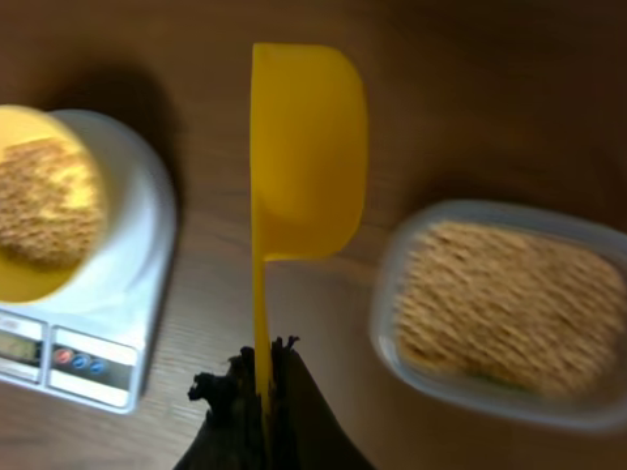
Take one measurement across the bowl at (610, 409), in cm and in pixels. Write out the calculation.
Physical size ≈ 12.4 cm
Edges: (506, 417), (547, 212)
Size in pixels = √((547 - 506)² + (417 - 212)²) = 209 px
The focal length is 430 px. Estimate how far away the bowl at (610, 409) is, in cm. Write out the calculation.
Distance = focal length · physical size / size in pixels = 430 · 12.4 / 209 = 25.5 cm
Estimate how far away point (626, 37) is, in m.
0.292
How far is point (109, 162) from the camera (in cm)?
28.5
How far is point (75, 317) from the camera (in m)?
0.319
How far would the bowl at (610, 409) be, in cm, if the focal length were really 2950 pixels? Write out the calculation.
Distance = focal length · physical size / size in pixels = 2950 · 12.4 / 209 = 175.0 cm
